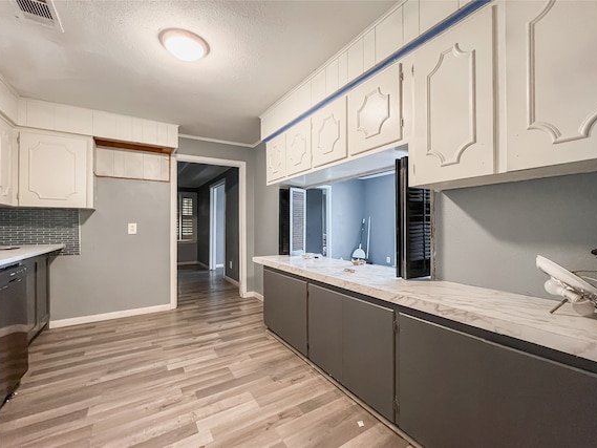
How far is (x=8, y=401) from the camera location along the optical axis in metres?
1.84

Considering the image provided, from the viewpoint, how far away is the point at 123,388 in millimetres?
1966

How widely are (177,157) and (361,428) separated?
3.75 metres

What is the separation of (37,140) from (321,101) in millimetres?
2959

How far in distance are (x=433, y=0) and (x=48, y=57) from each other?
106 inches

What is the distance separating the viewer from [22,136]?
289 centimetres

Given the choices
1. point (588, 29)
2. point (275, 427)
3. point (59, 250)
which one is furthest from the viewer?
point (59, 250)

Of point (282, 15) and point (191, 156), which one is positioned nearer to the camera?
point (282, 15)

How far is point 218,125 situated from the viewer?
357 cm

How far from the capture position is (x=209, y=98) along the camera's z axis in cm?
279

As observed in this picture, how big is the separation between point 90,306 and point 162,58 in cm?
288

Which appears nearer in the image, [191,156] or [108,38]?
[108,38]

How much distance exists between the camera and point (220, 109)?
3064 millimetres

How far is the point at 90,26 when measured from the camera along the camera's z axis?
5.95ft

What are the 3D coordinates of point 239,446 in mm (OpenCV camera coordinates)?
(-295, 1134, 1423)

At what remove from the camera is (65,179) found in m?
3.04

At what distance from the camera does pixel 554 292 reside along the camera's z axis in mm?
991

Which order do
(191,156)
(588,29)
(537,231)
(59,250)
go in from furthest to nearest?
1. (191,156)
2. (59,250)
3. (537,231)
4. (588,29)

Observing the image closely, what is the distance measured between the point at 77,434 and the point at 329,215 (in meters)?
3.07

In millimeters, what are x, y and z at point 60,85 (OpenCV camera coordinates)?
(-2155, -1258, 2600)

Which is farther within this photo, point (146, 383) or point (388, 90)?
point (146, 383)

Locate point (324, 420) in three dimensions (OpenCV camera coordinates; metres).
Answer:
(0.16, 1.14, 1.60)

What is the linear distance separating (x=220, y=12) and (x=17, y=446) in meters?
2.60
